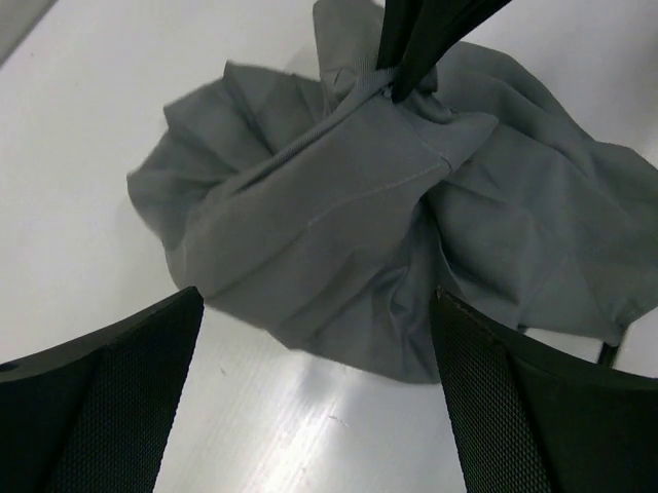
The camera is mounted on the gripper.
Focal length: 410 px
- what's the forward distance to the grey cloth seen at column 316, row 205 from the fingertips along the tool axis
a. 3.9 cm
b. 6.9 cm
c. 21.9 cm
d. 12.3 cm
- b. 6.9 cm
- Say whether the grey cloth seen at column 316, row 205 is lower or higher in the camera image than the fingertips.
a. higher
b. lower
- a. higher
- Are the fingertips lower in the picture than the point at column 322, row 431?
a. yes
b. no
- b. no
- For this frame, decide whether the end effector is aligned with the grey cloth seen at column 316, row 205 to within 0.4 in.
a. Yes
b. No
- b. No
